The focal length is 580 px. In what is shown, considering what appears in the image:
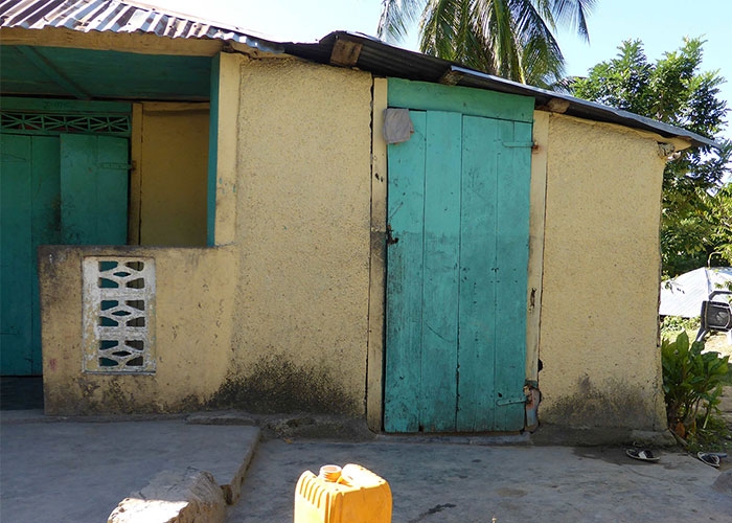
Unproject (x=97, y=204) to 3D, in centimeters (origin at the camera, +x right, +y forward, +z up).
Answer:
(-242, 520, 51)

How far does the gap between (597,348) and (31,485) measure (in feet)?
12.4

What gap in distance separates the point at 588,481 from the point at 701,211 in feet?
30.9

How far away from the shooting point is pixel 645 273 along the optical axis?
4469 millimetres

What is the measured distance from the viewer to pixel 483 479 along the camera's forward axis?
11.6 ft

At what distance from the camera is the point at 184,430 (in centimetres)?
366

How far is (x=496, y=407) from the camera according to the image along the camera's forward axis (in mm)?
4285

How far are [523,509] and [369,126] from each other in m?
2.67

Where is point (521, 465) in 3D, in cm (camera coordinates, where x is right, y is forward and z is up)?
(103, 381, -135)

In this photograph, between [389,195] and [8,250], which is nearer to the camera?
[389,195]

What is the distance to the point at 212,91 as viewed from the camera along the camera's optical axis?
4.09 meters

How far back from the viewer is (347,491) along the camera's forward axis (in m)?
1.63

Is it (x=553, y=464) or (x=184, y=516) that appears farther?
(x=553, y=464)

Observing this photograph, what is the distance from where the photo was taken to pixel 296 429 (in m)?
3.99

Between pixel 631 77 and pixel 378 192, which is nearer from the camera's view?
pixel 378 192

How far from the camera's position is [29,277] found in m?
5.18

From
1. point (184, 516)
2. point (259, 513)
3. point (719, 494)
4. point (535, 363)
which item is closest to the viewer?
point (184, 516)

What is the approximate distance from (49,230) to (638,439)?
527 cm

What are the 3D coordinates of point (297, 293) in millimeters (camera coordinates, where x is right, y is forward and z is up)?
(-485, 4086, -226)

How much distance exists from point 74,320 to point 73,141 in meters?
2.10

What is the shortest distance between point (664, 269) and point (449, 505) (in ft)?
40.3

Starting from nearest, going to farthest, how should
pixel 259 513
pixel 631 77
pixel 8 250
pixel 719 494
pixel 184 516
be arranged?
1. pixel 184 516
2. pixel 259 513
3. pixel 719 494
4. pixel 8 250
5. pixel 631 77

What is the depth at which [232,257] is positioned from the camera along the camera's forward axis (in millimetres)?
3996
